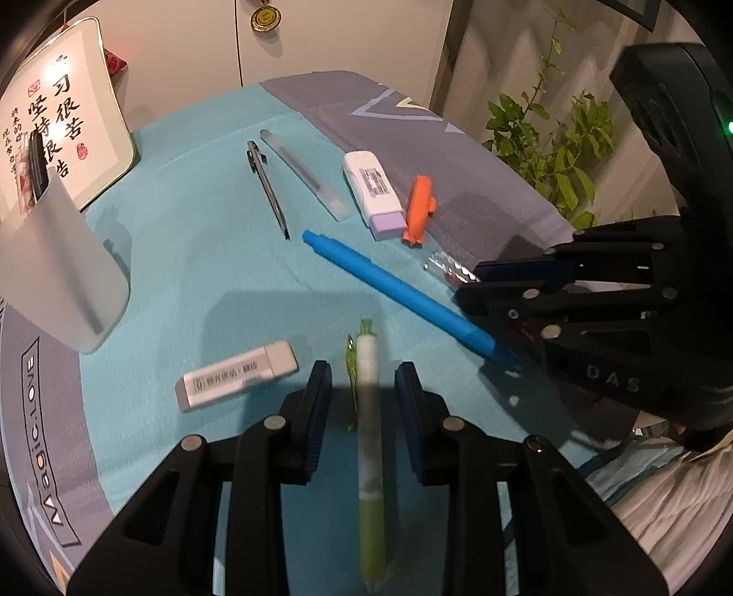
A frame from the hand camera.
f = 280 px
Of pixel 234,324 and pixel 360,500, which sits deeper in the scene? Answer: Pixel 234,324
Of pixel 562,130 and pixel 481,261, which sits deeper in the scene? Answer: Pixel 562,130
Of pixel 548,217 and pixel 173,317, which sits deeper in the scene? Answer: Pixel 548,217
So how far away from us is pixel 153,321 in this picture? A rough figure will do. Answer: 5 inches
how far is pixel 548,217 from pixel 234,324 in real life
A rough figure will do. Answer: 10 inches
